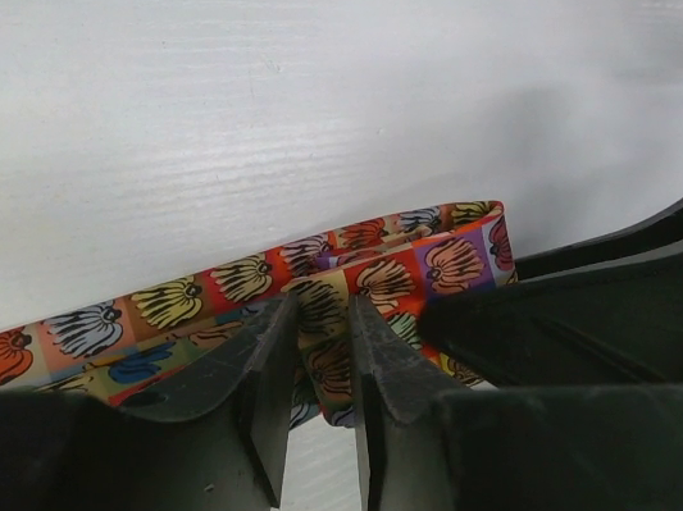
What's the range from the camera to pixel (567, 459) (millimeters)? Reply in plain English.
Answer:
The camera sees pixel (567, 459) at a depth of 32 mm.
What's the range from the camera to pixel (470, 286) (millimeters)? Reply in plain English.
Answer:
The camera sees pixel (470, 286) at a depth of 163 mm.
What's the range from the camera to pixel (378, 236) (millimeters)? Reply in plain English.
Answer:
The camera sees pixel (378, 236) at a depth of 176 mm.
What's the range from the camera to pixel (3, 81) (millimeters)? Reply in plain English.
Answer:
The camera sees pixel (3, 81) at a depth of 129 mm.
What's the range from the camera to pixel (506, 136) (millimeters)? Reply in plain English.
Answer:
The camera sees pixel (506, 136) at a depth of 213 mm.
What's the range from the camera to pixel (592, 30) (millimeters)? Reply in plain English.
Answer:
The camera sees pixel (592, 30) at a depth of 238 mm.
